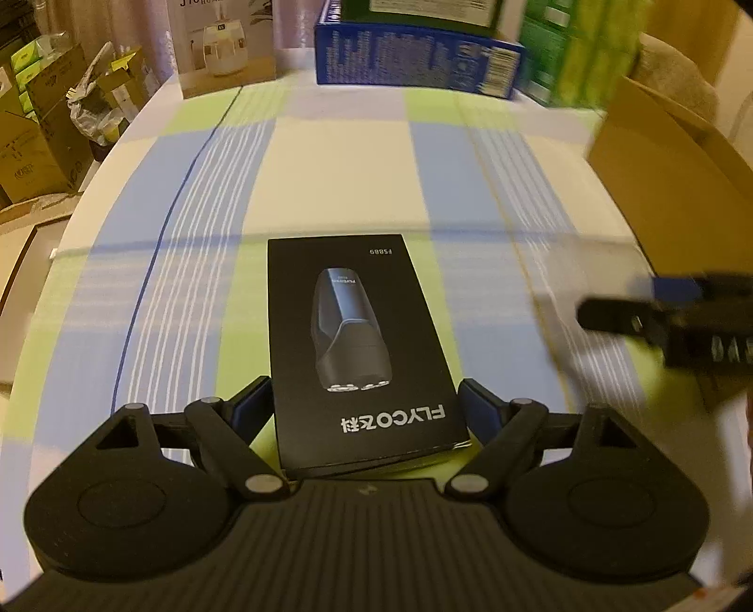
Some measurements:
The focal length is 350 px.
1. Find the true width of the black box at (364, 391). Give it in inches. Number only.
2.8
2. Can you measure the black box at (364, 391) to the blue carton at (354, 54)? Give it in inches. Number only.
16.3
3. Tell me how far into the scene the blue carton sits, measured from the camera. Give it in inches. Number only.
14.4
